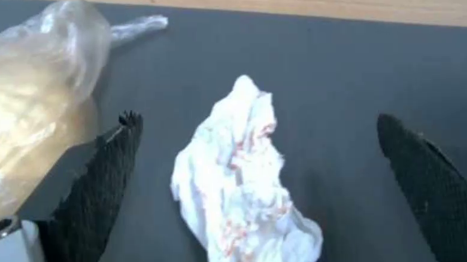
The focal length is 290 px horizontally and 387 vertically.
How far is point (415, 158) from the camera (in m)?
0.102
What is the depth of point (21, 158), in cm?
13.3
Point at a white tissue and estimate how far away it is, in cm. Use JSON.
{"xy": [237, 207], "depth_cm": 12.4}
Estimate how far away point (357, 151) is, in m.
0.176
